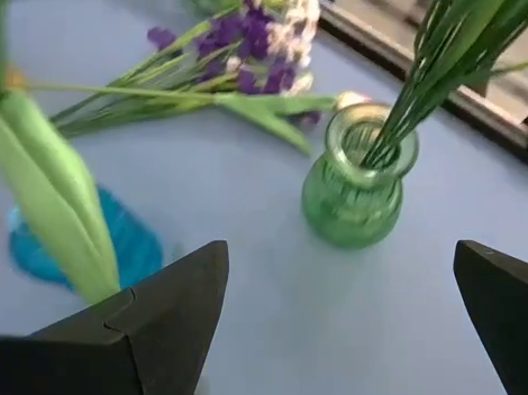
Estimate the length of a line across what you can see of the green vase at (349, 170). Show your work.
Real size ≈ 5.8 cm
Edge pixels: (319, 158), (401, 192)
Apparent size = √((401 − 319)² + (192 − 158)²) = 89 px
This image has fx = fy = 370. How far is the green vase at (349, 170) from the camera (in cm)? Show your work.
Distance from the camera = focal length × real size / apparent size = 370 × 5.8 / 89 = 24.1 cm
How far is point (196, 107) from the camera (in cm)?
34.3
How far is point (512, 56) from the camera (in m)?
1.602
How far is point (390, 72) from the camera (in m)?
0.386
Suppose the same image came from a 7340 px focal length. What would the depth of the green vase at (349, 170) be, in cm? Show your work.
Distance from the camera = focal length × real size / apparent size = 7340 × 5.8 / 89 = 478.3 cm
